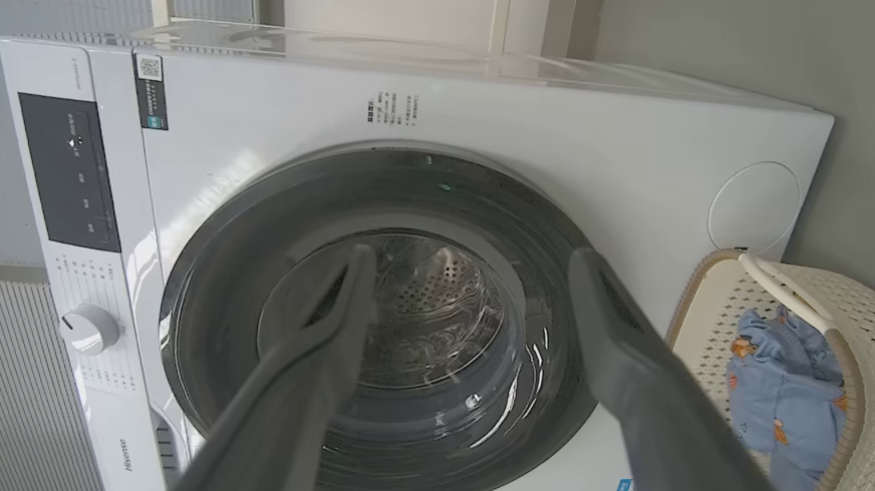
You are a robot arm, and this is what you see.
How wide is the round knob, so I know how far to open the claw? About 0.052 metres
